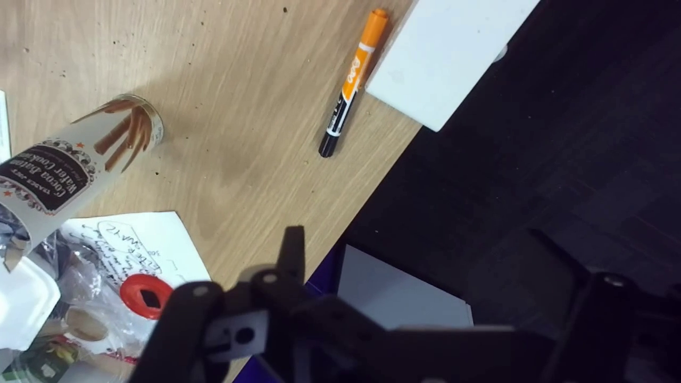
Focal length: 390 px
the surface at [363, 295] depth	1.345 meters
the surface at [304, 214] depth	0.502 meters
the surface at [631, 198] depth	1.249 meters
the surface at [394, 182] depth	1.349 meters
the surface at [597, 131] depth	1.149 meters
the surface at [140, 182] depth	0.520 meters
